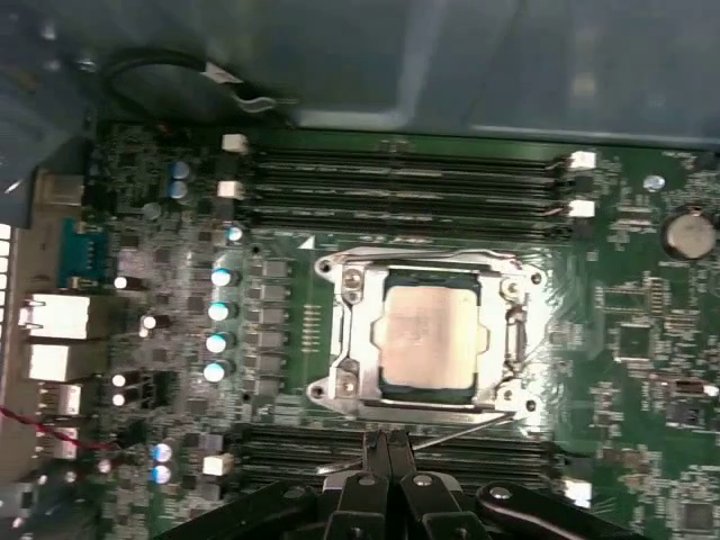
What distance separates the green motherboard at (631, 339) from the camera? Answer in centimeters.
19.7 centimeters

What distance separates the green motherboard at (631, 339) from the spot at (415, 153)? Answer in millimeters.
127 millimeters

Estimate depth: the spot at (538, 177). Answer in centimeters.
19.9 centimeters

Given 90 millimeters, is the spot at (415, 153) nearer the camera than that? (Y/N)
N

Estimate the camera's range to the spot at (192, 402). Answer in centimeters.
19.9 centimeters

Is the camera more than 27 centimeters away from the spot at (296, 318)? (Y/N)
N

